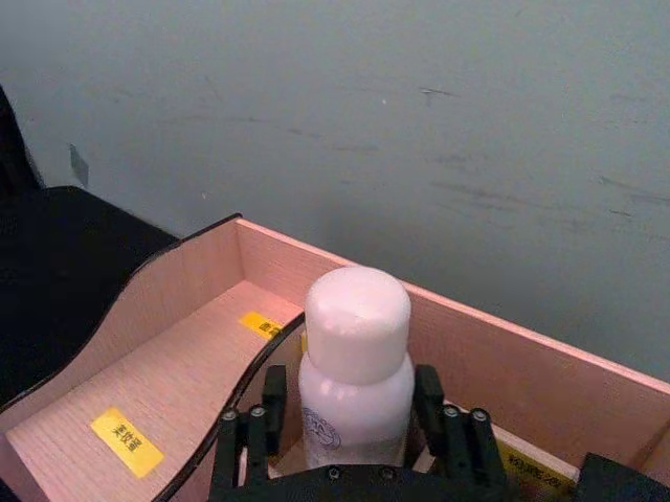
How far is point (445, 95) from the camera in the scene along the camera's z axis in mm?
254

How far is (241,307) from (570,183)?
22.6 centimetres

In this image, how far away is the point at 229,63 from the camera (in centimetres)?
35.6

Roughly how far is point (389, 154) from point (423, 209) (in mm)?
47

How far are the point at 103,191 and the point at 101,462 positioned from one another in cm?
57.6

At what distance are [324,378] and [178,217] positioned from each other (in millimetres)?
464

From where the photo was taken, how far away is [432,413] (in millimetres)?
143

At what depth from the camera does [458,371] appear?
0.230 m

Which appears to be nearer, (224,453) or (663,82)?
(224,453)

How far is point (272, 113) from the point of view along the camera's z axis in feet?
1.157

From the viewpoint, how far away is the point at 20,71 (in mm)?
654

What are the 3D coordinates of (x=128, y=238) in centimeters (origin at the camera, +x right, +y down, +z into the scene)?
(-28.0, -1.6, 56.2)

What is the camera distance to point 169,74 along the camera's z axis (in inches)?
16.45

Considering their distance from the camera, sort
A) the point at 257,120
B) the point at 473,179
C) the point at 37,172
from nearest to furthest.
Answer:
the point at 473,179, the point at 257,120, the point at 37,172

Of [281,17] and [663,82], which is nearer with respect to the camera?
[663,82]

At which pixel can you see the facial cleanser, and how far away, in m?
(354, 345), 0.127 m

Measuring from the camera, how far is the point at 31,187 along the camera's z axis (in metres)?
0.841

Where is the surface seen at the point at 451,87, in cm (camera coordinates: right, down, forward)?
(7.2, -9.9, 24.9)
